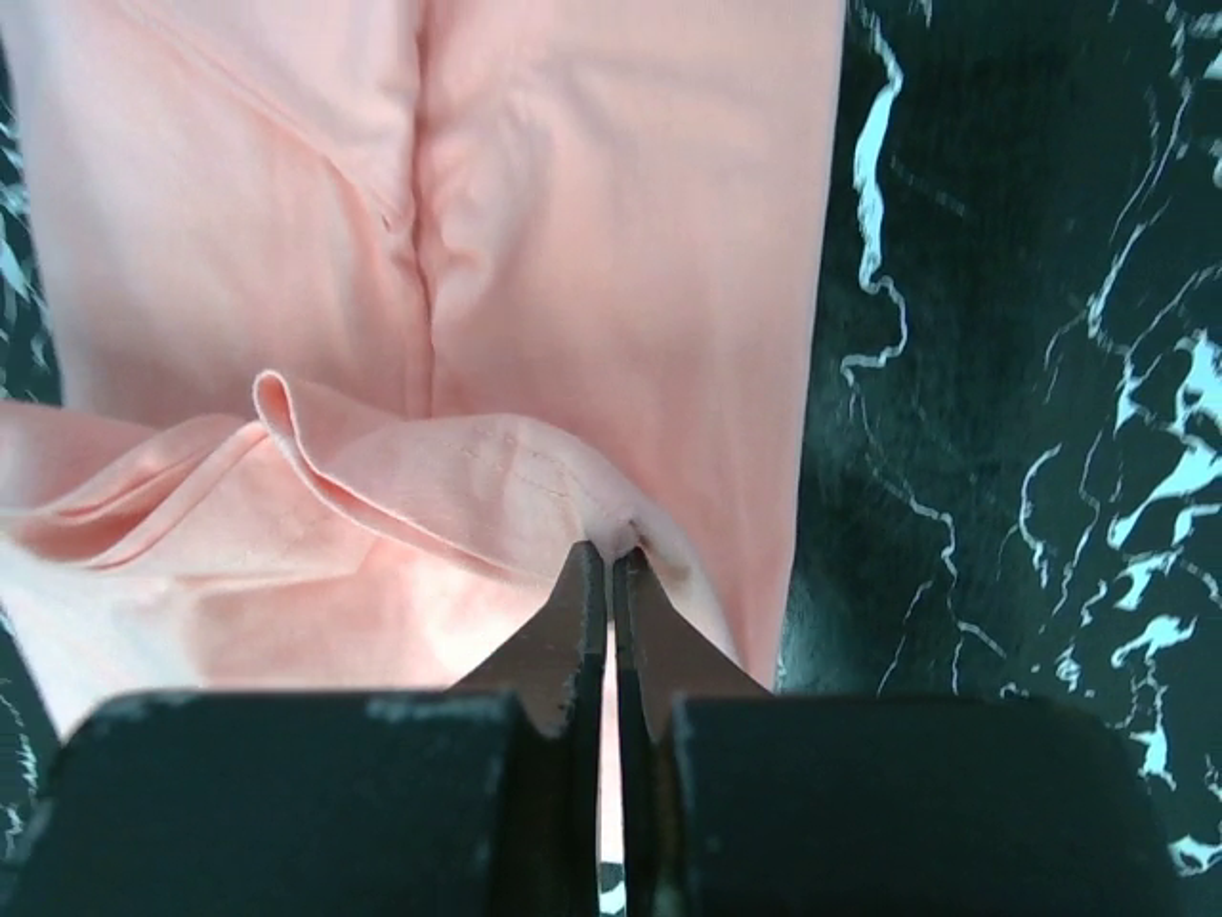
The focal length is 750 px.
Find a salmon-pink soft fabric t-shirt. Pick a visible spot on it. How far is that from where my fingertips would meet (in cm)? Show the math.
Where the fingertips would meet: pixel (609, 564), depth ~ 14.9 cm
Salmon-pink soft fabric t-shirt: pixel (430, 287), depth ~ 20.8 cm
Ahead = object depth - fingertip depth = 20.8 - 14.9 = 5.9 cm
Right of the fingertips ~ -5.1 cm
Down from the fingertips ~ -6.9 cm
Distance = sqrt(ahead**2 + right**2 + down**2) = sqrt(5.9**2 + (-5.1)**2 + (-6.9)**2) = 10.4 cm
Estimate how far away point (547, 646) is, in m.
0.094
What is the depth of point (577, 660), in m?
0.090
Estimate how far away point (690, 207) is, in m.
0.193
